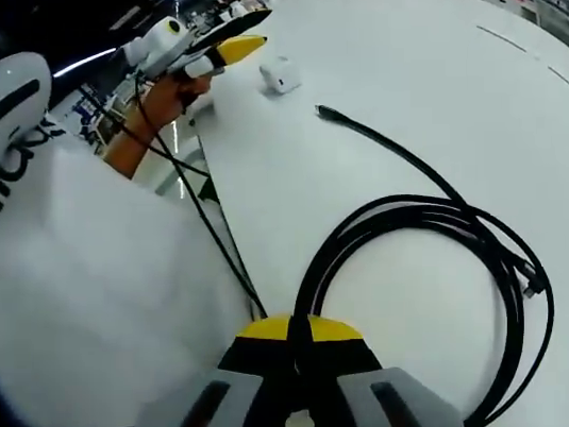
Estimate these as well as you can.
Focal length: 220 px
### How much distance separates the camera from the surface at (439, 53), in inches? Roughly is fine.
7 in

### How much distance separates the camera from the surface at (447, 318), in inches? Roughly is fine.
3 in

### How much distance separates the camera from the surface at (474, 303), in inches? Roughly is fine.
3 in

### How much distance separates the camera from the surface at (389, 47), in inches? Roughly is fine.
9 in

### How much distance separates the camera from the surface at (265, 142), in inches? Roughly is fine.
8 in

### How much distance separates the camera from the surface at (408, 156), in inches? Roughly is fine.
6 in

